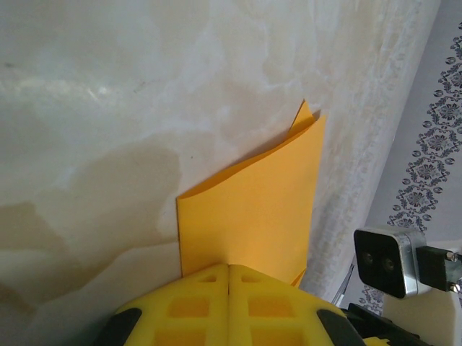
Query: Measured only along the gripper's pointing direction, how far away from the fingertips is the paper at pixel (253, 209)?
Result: 16 mm
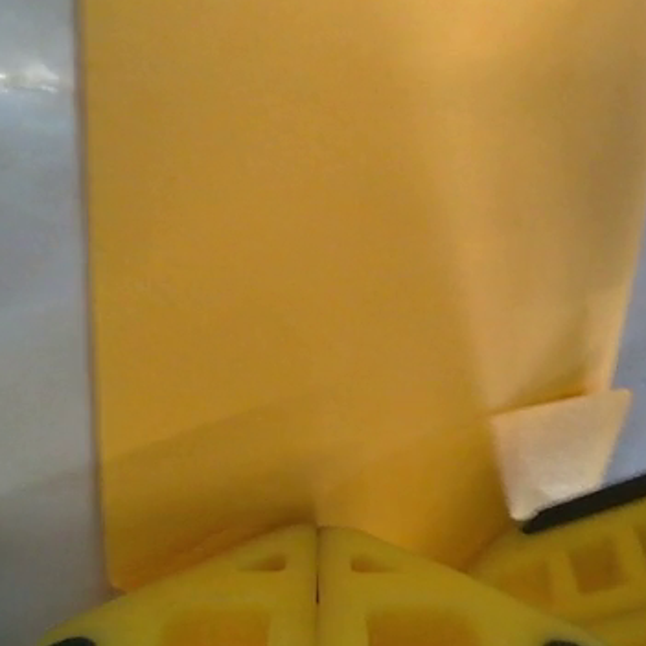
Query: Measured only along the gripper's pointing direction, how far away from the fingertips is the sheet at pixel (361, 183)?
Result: 12 mm
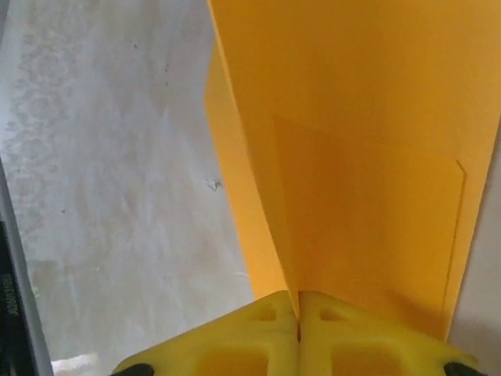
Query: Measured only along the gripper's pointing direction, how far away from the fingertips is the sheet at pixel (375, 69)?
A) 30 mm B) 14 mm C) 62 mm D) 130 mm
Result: A
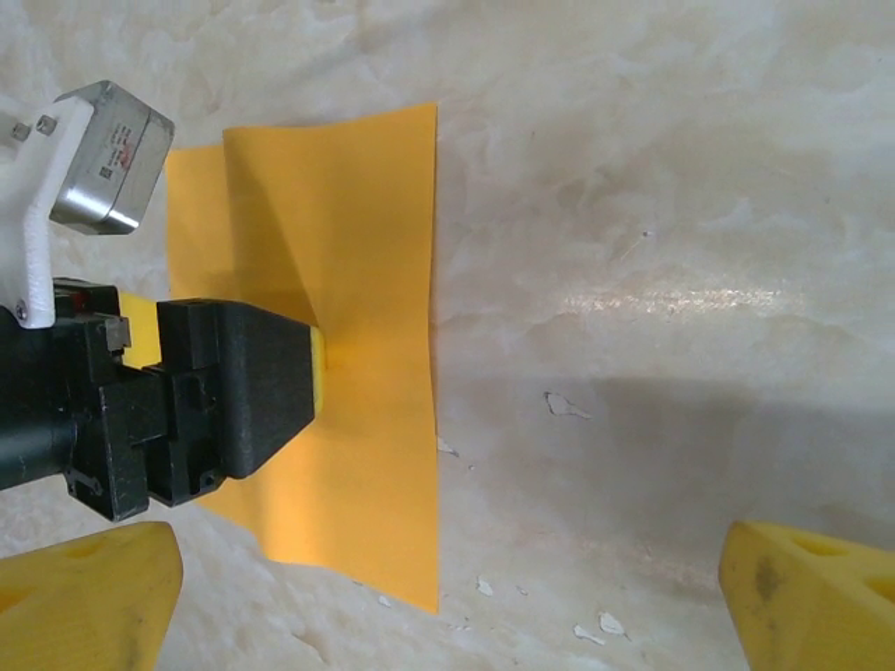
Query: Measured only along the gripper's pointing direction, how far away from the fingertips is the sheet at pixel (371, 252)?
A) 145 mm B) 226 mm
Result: A
